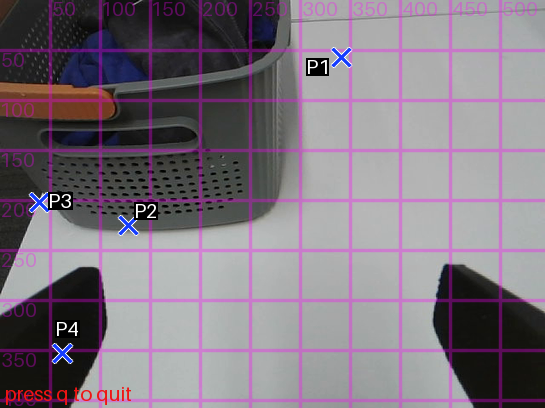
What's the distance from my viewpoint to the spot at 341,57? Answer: roughly 62.7 cm
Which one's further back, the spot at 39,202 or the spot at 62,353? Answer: the spot at 39,202
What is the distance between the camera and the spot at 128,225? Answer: roughly 42.7 cm
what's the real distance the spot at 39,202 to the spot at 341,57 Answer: roughly 44.7 cm
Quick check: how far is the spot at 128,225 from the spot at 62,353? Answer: roughly 34.3 cm
